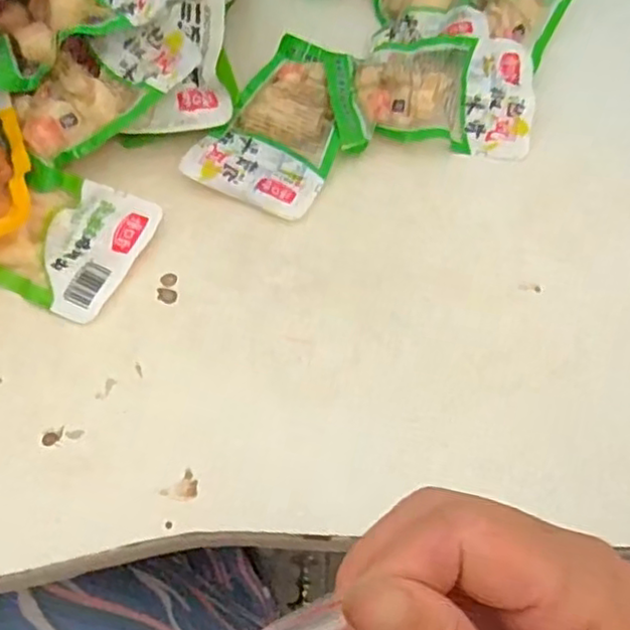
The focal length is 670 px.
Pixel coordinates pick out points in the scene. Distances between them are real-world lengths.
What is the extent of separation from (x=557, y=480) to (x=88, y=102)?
1.067ft

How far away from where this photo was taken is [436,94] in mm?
410

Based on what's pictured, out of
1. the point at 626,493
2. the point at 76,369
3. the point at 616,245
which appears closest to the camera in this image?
the point at 626,493

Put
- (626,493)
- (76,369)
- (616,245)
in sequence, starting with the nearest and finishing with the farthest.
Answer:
1. (626,493)
2. (76,369)
3. (616,245)

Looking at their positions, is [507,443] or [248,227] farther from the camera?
[248,227]

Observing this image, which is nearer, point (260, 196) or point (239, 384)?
point (239, 384)

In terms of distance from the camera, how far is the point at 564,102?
44.1cm

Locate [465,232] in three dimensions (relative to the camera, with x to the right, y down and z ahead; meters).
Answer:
(0.086, -0.047, 0.386)

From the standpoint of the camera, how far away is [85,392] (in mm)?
340

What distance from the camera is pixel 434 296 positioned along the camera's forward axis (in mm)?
362

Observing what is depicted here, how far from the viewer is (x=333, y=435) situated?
1.064 ft

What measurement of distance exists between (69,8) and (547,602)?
1.253ft

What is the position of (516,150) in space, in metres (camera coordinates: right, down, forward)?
(0.124, -0.101, 0.415)

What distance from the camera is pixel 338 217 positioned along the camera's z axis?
15.38 inches

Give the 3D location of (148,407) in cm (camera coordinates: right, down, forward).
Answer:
(-8.3, 4.6, 33.6)

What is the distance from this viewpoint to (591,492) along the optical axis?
0.314 metres

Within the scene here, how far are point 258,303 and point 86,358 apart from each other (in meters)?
0.094

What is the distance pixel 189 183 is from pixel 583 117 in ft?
0.834

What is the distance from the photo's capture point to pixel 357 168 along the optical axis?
0.410 metres

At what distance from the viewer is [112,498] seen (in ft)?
1.025

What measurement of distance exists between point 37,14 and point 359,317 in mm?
257

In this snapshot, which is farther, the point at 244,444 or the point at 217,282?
the point at 217,282

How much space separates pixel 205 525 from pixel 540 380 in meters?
0.178
